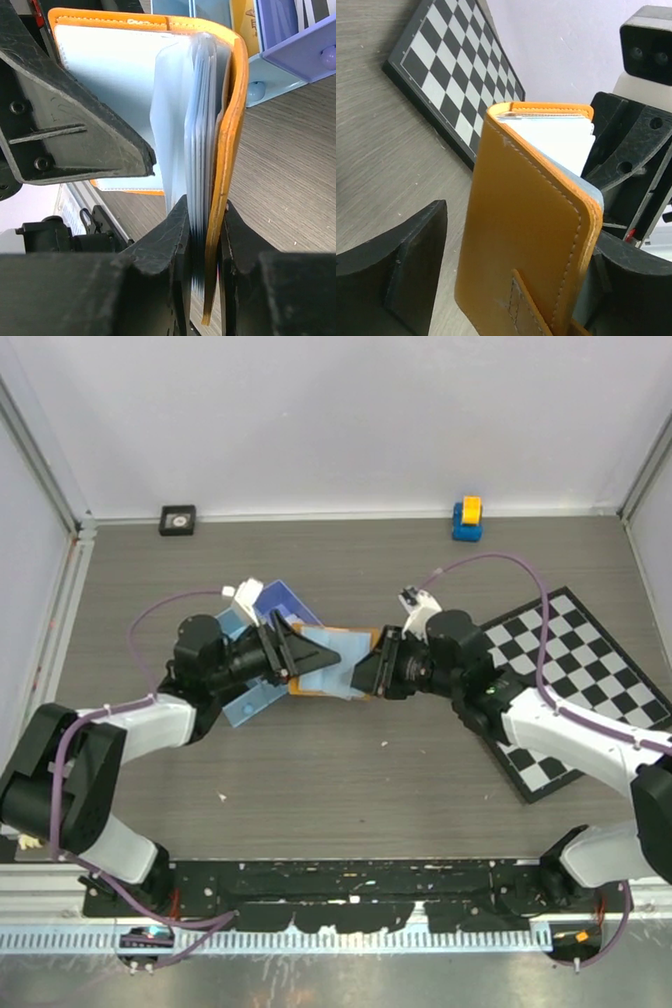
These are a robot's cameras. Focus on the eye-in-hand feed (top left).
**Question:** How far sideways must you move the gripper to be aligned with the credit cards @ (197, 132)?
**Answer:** left 0.1 centimeters

